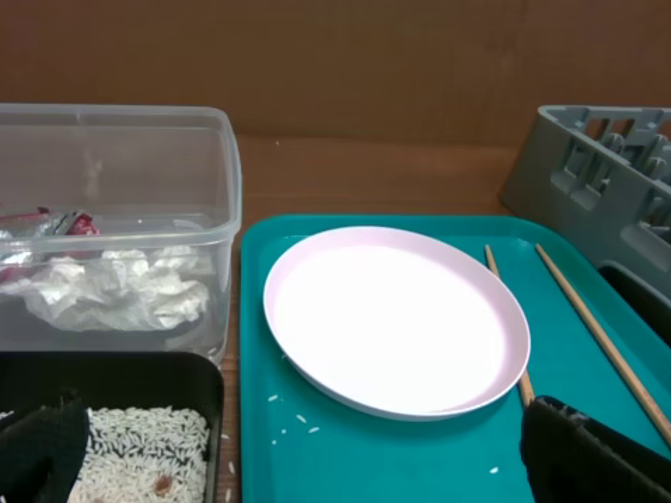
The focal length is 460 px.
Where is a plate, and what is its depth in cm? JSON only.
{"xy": [397, 321], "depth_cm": 33.3}
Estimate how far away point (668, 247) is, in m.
0.337
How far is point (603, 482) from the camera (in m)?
0.071
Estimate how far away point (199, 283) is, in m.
0.288
